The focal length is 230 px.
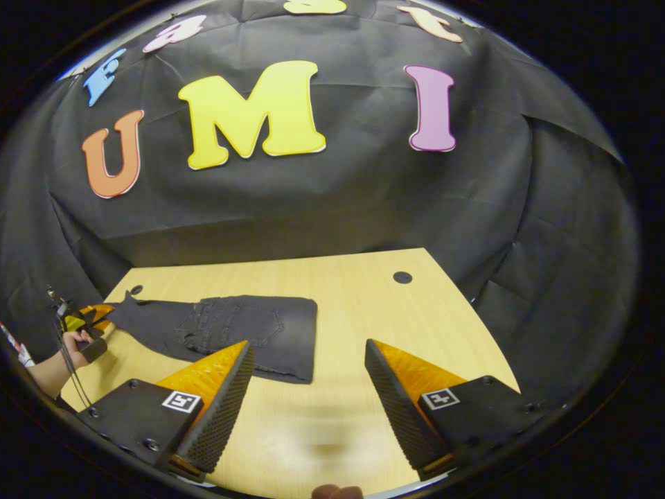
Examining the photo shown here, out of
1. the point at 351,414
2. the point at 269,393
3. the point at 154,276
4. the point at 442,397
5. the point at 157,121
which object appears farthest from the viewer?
the point at 154,276

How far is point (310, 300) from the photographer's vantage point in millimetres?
502

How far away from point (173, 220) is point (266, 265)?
0.328 meters

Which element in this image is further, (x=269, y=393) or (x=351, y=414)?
(x=269, y=393)

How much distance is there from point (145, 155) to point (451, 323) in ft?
3.020

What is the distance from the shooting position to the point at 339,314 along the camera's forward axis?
47.6 centimetres

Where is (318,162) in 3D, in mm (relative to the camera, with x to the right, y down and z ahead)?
(-29, -230, 479)

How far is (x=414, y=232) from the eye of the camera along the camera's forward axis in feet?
2.214

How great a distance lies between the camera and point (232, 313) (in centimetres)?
42.3

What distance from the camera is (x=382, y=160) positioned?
494 mm

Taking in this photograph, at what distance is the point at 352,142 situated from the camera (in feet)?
1.508

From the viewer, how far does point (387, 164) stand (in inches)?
19.81

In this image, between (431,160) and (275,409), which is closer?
(275,409)

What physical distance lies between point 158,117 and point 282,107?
345 mm

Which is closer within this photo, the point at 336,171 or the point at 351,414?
the point at 351,414

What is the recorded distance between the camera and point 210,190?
0.482m

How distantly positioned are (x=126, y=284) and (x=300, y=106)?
854 mm

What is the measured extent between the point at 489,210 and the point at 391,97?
0.512m

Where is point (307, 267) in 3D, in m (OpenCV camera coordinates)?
(-0.073, 0.059, 0.643)

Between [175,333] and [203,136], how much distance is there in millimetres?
530

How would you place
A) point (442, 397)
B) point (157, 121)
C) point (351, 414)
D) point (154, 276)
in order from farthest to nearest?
point (154, 276)
point (157, 121)
point (351, 414)
point (442, 397)

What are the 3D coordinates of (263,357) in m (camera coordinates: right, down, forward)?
(-0.121, 0.224, 0.344)

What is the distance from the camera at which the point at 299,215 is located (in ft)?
1.847
